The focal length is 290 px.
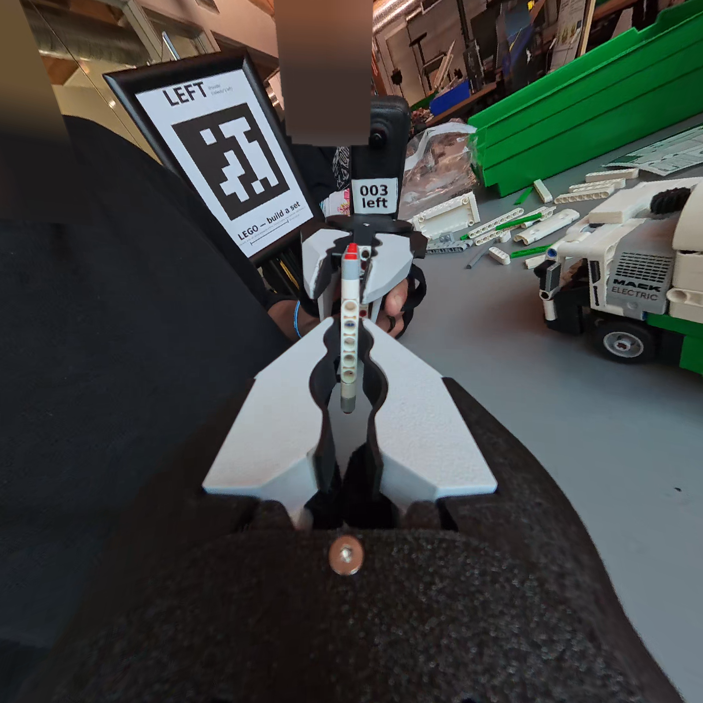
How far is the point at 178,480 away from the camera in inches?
2.57

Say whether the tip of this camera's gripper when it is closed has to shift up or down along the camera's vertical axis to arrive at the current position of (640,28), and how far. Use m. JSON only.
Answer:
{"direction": "up", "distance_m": 2.840}

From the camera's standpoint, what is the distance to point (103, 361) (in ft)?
0.670

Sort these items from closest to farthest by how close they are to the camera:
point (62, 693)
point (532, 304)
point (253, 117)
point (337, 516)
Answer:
point (62, 693)
point (337, 516)
point (532, 304)
point (253, 117)

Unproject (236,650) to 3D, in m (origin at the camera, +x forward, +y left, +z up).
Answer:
(0.040, 0.016, -0.041)

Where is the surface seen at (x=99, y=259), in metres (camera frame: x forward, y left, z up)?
(0.225, 0.192, 0.071)

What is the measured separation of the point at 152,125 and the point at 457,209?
1.544 ft

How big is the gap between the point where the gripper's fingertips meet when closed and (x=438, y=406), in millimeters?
79

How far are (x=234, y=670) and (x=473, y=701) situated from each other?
31mm

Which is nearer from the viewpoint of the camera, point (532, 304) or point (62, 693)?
point (62, 693)

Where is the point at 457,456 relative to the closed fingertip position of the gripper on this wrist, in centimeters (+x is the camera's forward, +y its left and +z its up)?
(-8.2, -2.6, -4.0)

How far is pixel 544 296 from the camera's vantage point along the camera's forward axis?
0.193 meters

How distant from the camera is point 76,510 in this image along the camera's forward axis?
17.1 cm

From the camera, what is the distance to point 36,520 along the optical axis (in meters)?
0.160

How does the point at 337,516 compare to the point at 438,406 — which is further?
the point at 337,516

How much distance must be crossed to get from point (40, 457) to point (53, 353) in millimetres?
63

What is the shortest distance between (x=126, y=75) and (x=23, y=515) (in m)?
0.558

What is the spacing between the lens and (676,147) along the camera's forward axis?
1.044 ft

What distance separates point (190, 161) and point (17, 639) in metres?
0.569

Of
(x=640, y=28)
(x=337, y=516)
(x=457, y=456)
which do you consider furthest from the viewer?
(x=640, y=28)

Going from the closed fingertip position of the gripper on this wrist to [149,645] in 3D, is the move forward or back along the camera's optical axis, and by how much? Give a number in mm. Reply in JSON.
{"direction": "back", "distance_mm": 112}

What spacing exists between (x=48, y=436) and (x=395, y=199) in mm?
294

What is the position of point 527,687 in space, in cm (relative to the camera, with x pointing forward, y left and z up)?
(3.7, -2.2, -4.2)

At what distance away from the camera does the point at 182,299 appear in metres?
0.264

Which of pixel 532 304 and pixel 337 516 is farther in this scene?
pixel 532 304

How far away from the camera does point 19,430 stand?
16.6cm

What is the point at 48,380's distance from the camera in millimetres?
181
